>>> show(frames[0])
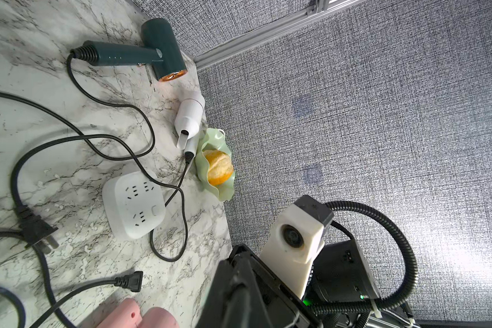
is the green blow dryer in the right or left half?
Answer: left
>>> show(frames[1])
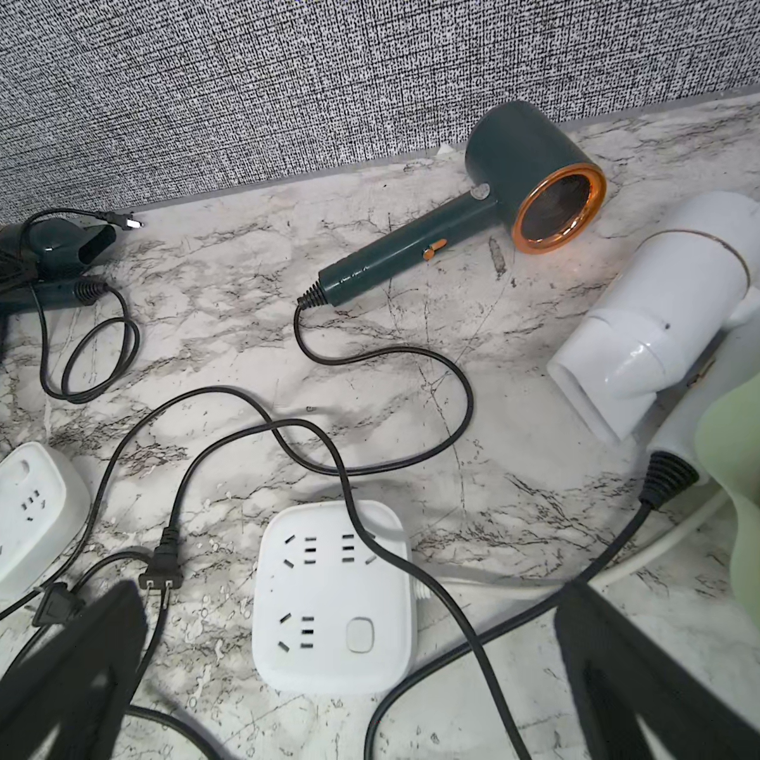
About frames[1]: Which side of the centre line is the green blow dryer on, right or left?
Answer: right
